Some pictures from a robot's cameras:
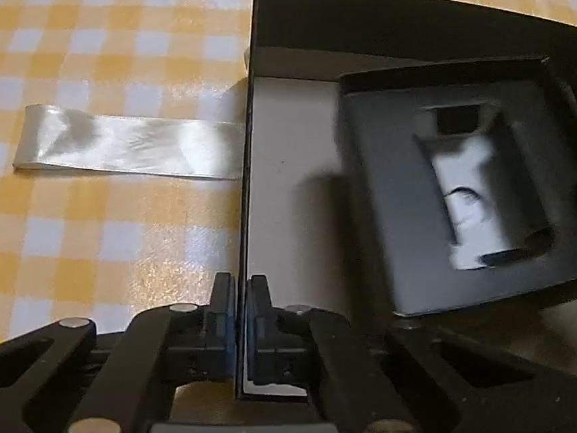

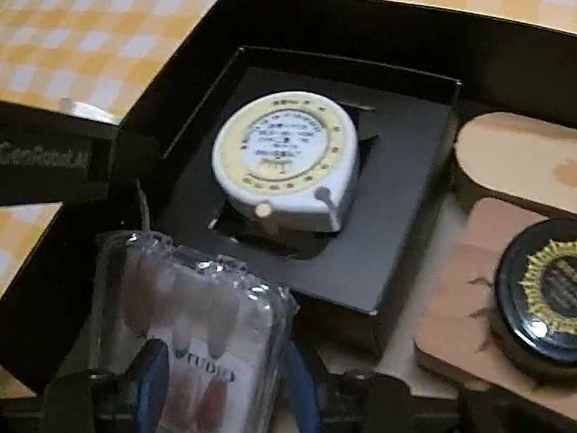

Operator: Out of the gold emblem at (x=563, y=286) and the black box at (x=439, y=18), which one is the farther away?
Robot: the black box
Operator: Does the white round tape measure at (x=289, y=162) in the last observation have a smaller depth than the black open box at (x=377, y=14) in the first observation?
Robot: yes
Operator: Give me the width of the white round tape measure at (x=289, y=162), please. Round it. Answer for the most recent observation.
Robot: 5cm
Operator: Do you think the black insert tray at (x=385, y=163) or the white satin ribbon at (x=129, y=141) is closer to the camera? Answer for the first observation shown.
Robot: the black insert tray
